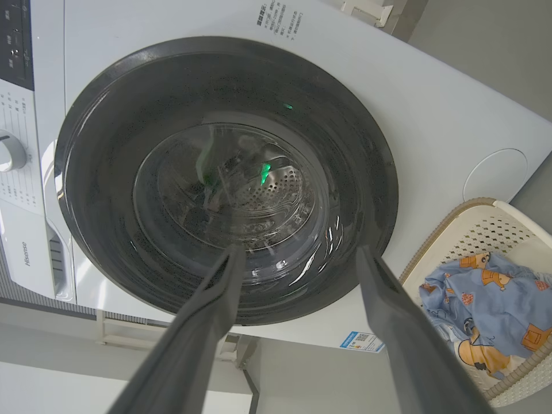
Query: Estimate depth: the dial located at (3, 150).
Result: Maybe 35.3 cm.
Query: Next: the point at (348, 23) or the point at (317, 162), which is closer to the camera?
Result: I'd say the point at (348, 23).
Query: How much farther from the camera is the point at (528, 81) than the point at (384, 85)?
Result: My estimate is 14.5 cm.
Query: Depth comparison between the point at (426, 169) and the point at (328, 327): which is farther?
Result: That would be the point at (328, 327).
Query: From this vantage point, how far off is the point at (44, 45)?
Result: Close to 30.8 cm.
Query: What is the Euclidean distance between the point at (44, 45) and the dial located at (3, 150)?
Result: Approximately 14.1 cm.
